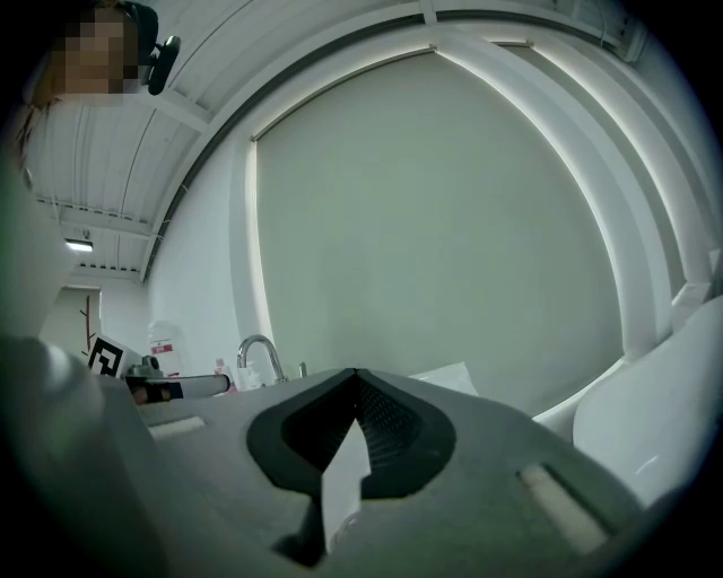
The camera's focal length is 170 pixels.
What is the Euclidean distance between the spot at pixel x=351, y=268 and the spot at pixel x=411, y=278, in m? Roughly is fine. About 0.22 metres.
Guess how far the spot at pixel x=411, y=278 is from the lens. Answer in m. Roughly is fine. About 0.56 metres.
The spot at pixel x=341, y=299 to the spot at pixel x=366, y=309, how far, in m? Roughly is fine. About 0.11 metres.
